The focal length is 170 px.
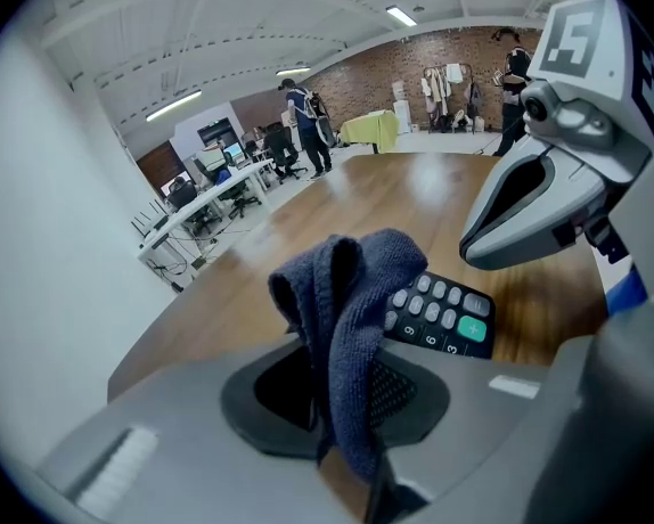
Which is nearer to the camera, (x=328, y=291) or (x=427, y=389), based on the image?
(x=427, y=389)

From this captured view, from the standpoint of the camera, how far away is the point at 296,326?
84 mm

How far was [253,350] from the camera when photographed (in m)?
0.076

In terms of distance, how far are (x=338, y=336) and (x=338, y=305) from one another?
0.58 inches

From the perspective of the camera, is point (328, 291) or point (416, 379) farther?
point (328, 291)

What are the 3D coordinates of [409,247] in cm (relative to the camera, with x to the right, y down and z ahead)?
(4.8, -0.8, 9.4)

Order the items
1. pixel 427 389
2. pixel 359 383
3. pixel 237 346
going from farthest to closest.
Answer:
pixel 237 346 → pixel 359 383 → pixel 427 389

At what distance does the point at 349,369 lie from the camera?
7.0 centimetres

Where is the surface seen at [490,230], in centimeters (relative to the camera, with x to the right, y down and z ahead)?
(11.3, -2.0, 9.1)

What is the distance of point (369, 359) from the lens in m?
0.071

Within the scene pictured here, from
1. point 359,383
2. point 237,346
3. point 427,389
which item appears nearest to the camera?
point 427,389

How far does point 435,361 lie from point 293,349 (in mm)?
65

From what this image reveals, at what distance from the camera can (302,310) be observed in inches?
3.04

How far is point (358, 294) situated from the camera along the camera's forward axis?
0.083 metres

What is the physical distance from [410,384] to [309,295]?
5.6cm

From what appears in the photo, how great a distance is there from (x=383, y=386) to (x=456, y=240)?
263 mm

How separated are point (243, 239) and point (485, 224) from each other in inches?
21.23

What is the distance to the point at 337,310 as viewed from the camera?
82mm

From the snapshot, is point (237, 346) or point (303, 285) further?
point (237, 346)

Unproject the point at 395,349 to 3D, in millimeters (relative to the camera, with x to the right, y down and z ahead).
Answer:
(34, 43, 77)

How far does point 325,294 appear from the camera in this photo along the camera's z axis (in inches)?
3.10

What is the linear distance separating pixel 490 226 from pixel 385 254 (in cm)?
9.4

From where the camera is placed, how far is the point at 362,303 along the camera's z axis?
3.14 inches
